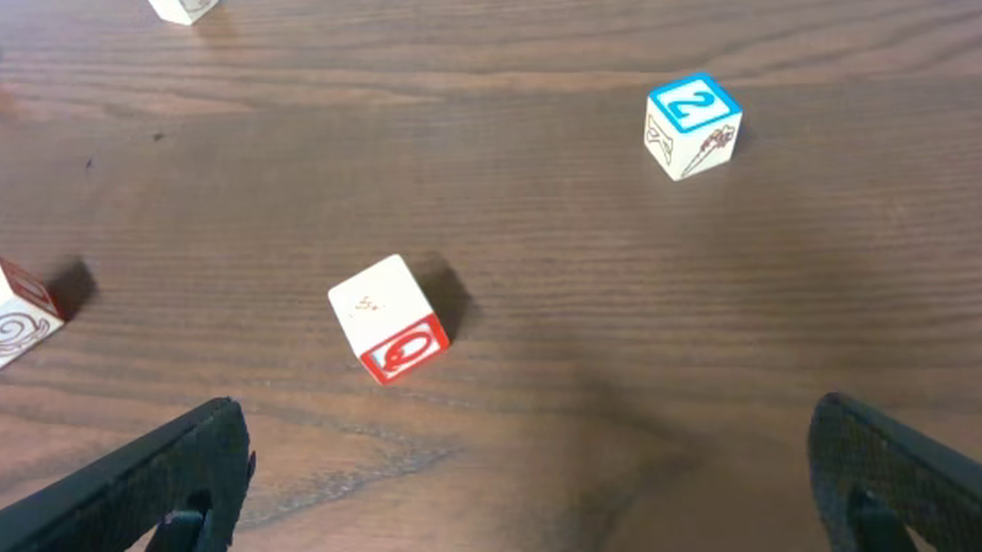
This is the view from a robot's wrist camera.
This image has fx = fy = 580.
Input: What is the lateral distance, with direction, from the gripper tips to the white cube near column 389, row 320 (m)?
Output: Left: 0.05 m
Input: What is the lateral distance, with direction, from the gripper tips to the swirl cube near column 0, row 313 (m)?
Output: Left: 0.21 m
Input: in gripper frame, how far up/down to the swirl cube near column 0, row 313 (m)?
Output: Down: 0.05 m
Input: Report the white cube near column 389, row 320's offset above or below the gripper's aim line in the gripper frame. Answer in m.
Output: Down: 0.04 m
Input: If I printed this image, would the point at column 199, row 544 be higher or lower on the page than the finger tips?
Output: Lower
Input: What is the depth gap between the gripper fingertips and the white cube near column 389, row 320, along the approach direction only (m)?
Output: 0.10 m
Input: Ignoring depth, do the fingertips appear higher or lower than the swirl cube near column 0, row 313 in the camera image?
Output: Lower
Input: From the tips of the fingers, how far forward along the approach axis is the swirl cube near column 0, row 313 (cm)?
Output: 12 cm
